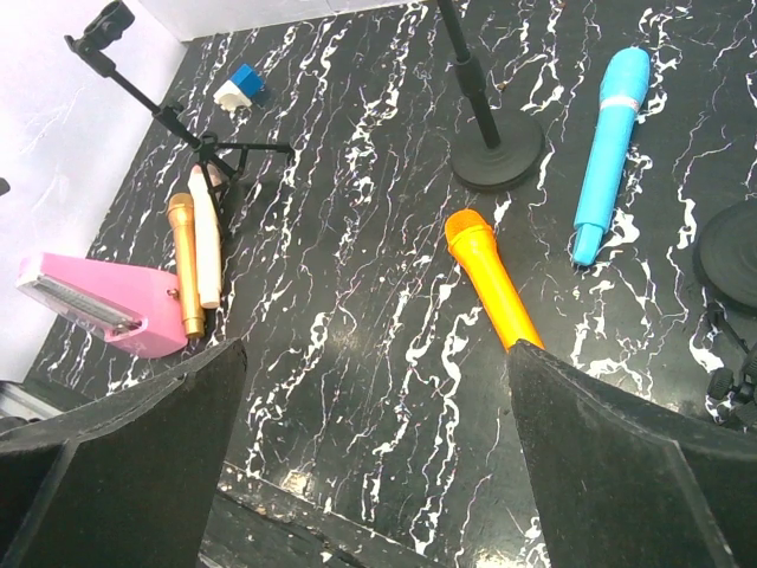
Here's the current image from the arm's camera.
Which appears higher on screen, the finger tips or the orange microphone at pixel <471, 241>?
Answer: The orange microphone at pixel <471, 241>.
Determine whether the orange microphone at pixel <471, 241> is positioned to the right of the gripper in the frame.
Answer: Yes.
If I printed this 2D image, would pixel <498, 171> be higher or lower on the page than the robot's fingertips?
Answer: Higher.
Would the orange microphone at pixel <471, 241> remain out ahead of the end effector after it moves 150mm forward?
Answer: Yes.
